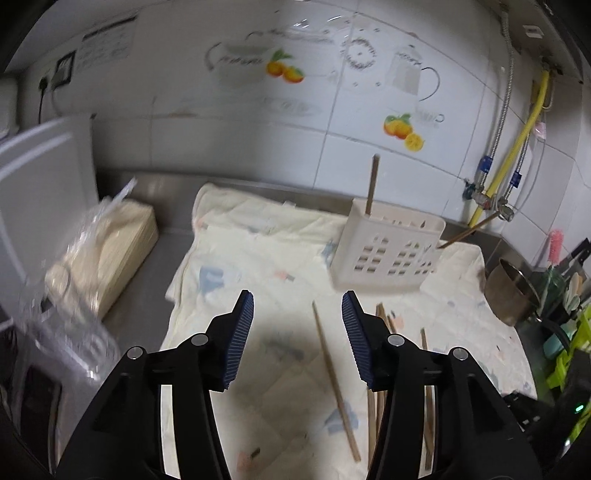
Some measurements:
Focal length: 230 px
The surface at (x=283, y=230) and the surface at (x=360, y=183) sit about 17.7 cm from each other.
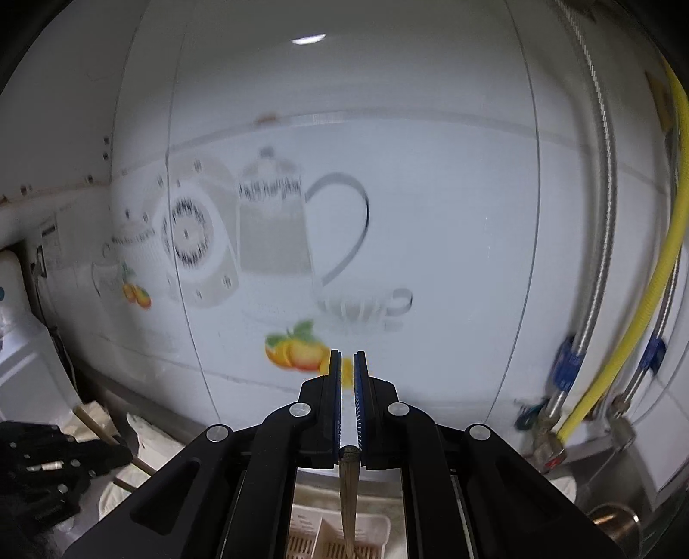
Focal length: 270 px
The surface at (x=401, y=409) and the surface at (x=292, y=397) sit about 21.0 cm from each other.
